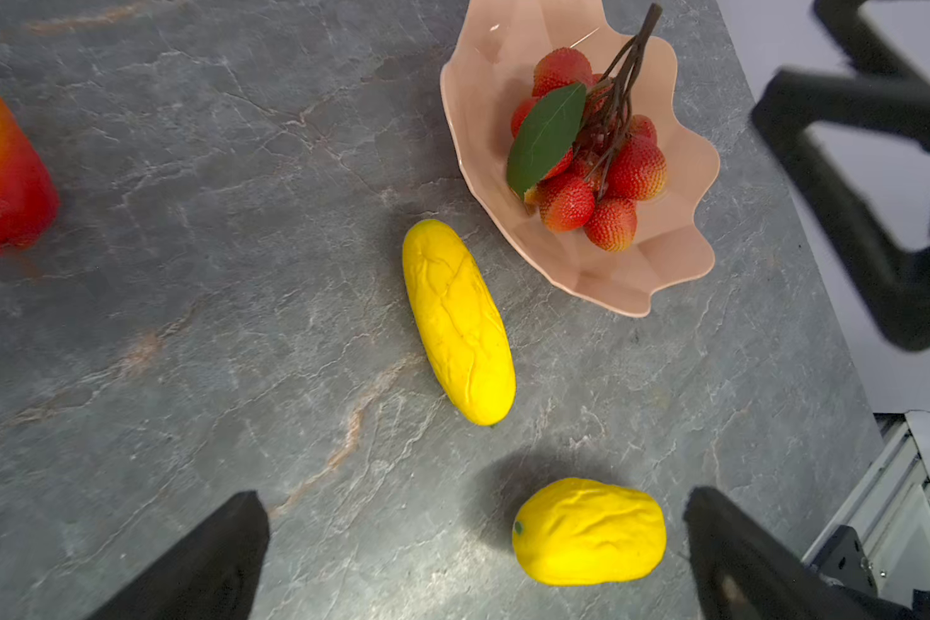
Q1. Would you say the yellow fruit located at [461, 327] is wider than 20 mm?
A1. yep

Q2. how far between the yellow fruit located at [461, 327] and the bowl located at [516, 25]
I need it in millimeters. Number only.
A2. 223

Q3. Which of the two, the bowl located at [516, 25] or the yellow fruit located at [461, 327], is further from the camera?
A3. bowl

